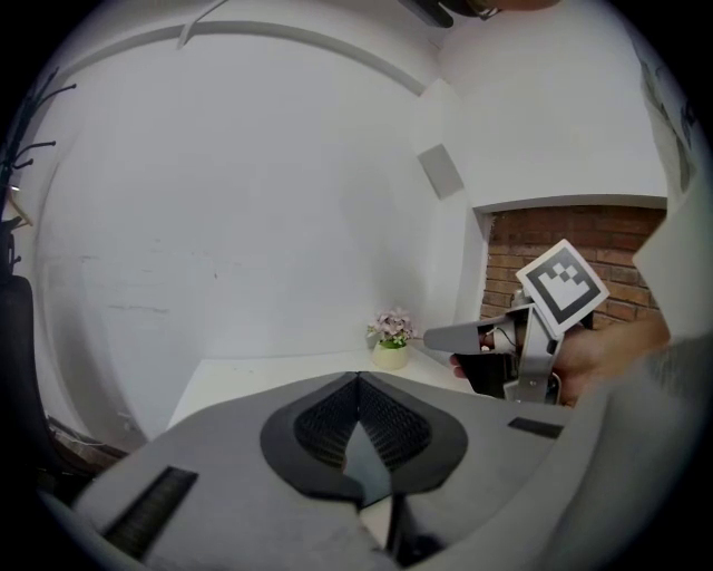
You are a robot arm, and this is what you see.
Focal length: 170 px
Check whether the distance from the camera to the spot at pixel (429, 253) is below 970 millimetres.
Yes.

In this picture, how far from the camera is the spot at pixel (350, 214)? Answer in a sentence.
The spot at pixel (350, 214) lies at roughly 577 millimetres from the camera.

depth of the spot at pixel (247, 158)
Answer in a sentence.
In this image, the depth of the spot at pixel (247, 158) is roughly 403 millimetres.

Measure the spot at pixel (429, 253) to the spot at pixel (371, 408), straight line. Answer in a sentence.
The segment joining the spot at pixel (429, 253) and the spot at pixel (371, 408) has a length of 800 millimetres.

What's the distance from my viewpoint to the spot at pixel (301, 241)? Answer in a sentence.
The spot at pixel (301, 241) sits 516 millimetres from the camera.

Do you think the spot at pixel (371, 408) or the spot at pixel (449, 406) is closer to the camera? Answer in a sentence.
Comparing the spot at pixel (371, 408) and the spot at pixel (449, 406), the smaller distance from the camera belongs to the spot at pixel (449, 406).

